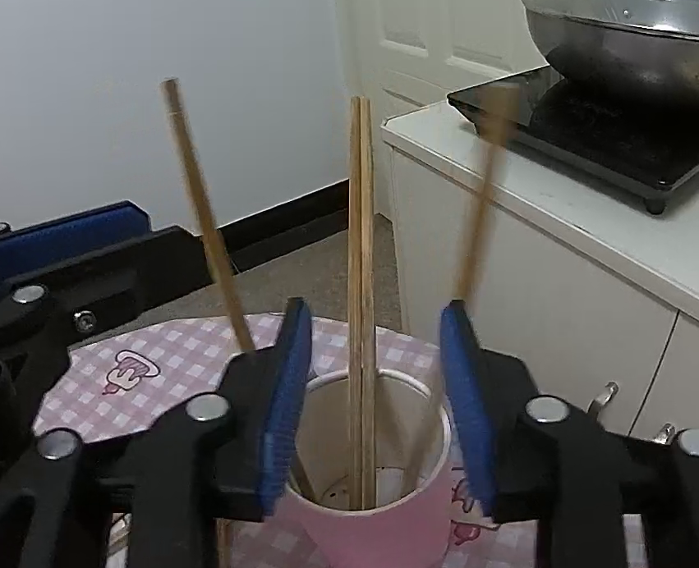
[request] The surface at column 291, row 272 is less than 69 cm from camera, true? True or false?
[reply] False
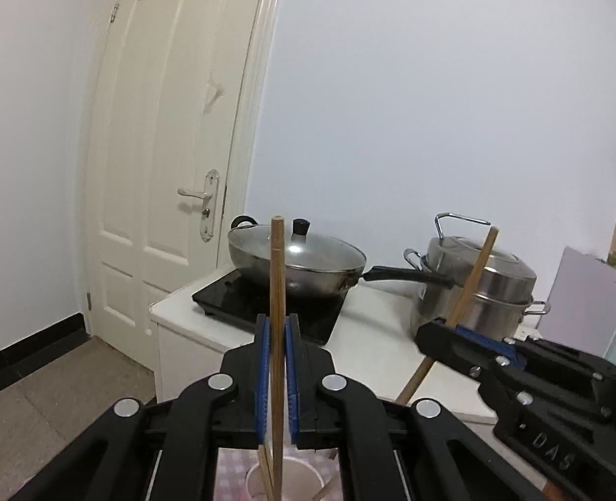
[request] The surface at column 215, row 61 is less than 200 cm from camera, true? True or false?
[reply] True
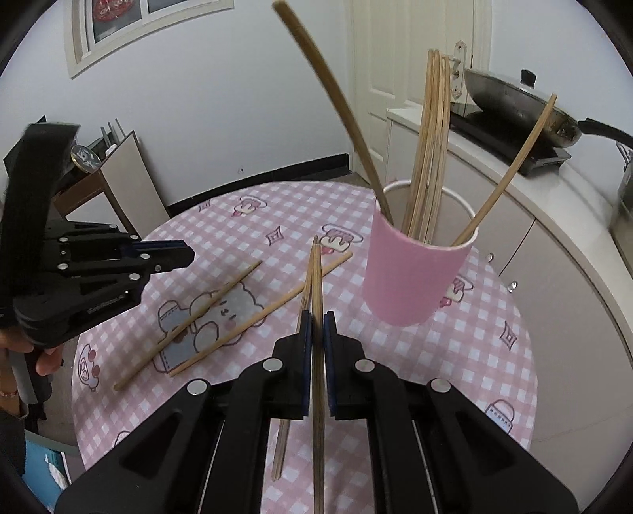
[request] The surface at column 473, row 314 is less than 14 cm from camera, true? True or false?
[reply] False
